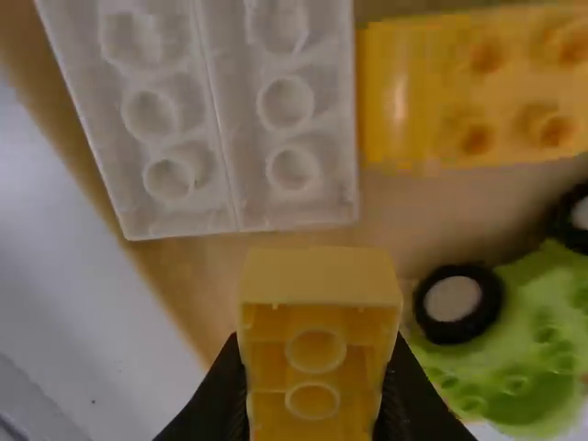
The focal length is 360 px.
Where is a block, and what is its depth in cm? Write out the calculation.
Location: (322, 308)
Edge pixels: (239, 344), (393, 344)
Span in the image = 393 − 239 = 154 px
Physical span ≈ 3.1 cm
Distance = focal length × physical span ÷ span in the image = 360 × 3.1 ÷ 154 = 7.2 cm
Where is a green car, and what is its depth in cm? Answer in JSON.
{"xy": [499, 335], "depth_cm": 10.8}
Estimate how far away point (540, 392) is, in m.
0.120
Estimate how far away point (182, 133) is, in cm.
9.0
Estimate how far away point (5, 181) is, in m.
0.109
